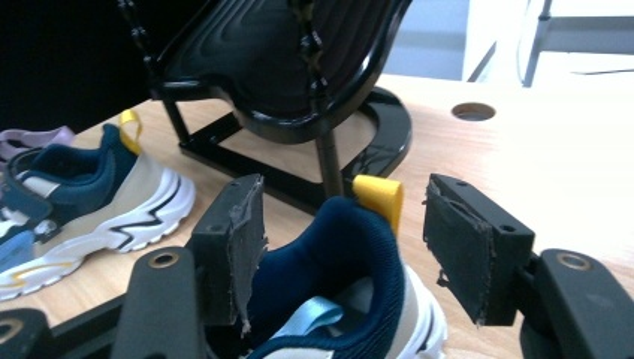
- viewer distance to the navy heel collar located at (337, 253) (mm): 163
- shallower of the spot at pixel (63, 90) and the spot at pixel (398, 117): spot at pixel (398, 117)
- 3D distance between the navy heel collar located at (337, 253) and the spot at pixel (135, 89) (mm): 639
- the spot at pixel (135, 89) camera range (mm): 639
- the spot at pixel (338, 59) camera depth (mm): 252
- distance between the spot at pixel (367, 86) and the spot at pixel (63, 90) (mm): 570
